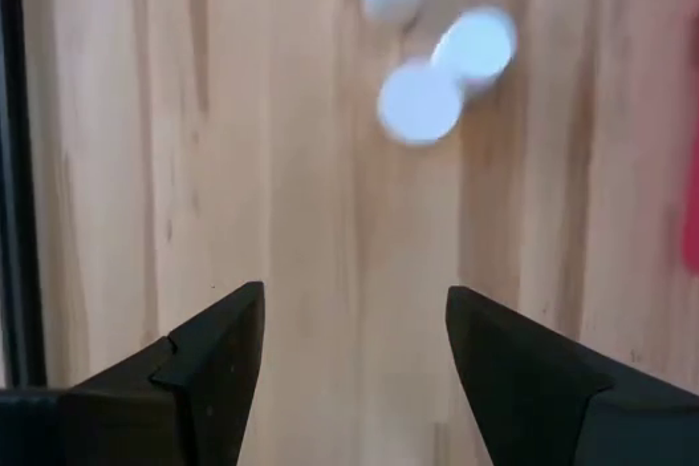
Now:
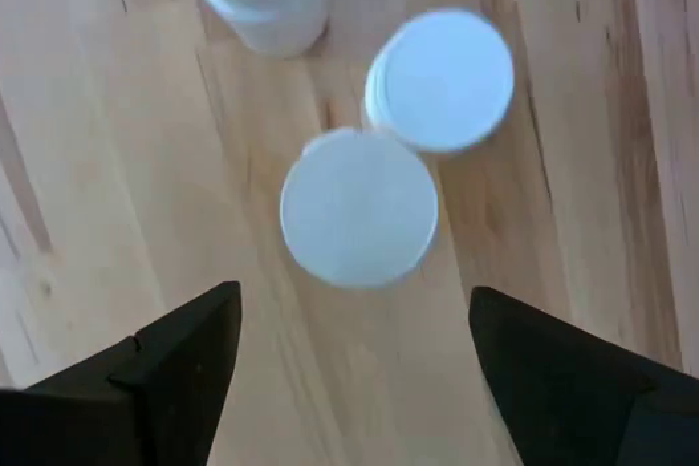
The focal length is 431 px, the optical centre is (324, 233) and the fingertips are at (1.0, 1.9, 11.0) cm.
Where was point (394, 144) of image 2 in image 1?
[446, 72]
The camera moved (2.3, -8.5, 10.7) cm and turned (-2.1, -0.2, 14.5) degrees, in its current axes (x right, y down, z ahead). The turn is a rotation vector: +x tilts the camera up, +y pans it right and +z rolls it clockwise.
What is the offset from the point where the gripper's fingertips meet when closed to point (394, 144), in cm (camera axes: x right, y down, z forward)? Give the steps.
In image 1: (446, 72)
Lens distortion: small
Corrected for the turn = (446, 72) rotated by (2.1, 0.2, -14.5) degrees = (403, 28)
Parallax in y = 28 - 144 = -116 px
Pixels from centre = 28 - 233 = -205 px
Depth = (focal length * move down - pixels from centre * move ahead) / parallax = (431 * (-8.5) - (-205) * 10.7) / (-116) = (-3663.5 - (-2193.5)) / (-116) = -1470 / (-116) = 12.7 cm
Right of the camera = (x - centre x) * depth / focal length = (394 - 324) * 12.7 / 431 = 2.1 cm
Down from the camera = (y - centre y) * depth / focal length = (144 - 233) * 12.7 / 431 = -2.6 cm
From the fingertips = (right, down, depth) - fingertips = (2.1, -2.6, 12.7) - (1.0, 1.9, 11.0) = (1.1, -4.5, 1.7) cm
If I closed now, would that point be between the fingertips? no
